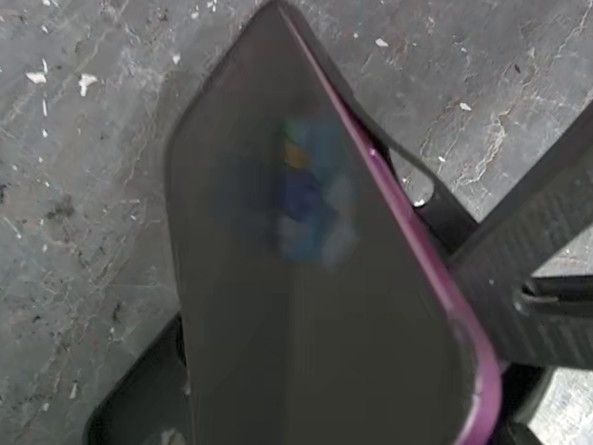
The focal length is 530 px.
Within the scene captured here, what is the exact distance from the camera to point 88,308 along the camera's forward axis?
0.827ft

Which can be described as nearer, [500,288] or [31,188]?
[500,288]

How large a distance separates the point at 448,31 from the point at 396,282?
0.756ft

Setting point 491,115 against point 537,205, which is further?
point 491,115

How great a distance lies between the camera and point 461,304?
3.58 inches

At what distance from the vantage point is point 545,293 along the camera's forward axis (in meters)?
0.096

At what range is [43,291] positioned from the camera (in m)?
0.254

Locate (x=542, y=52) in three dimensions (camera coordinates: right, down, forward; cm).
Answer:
(14.0, -9.1, 28.5)

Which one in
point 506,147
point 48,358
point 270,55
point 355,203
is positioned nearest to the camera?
point 355,203

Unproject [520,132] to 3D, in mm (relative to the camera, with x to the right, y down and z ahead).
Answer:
(121, -46, 273)

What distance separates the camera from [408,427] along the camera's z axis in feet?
0.293

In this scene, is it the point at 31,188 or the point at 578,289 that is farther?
the point at 31,188

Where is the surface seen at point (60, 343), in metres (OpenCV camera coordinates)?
(-0.102, 0.047, 0.249)

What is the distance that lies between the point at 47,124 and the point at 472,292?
24.1 cm

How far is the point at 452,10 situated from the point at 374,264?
9.29 inches

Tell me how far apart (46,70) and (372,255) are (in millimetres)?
239

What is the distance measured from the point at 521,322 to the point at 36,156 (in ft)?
0.804

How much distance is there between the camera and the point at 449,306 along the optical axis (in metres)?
0.089

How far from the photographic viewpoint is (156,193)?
264mm

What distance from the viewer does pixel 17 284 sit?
0.254 m

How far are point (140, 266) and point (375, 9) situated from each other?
0.178 meters

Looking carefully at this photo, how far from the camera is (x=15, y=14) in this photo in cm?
28.6

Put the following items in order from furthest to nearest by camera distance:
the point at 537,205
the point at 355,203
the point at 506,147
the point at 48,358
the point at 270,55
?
the point at 506,147 → the point at 48,358 → the point at 270,55 → the point at 355,203 → the point at 537,205
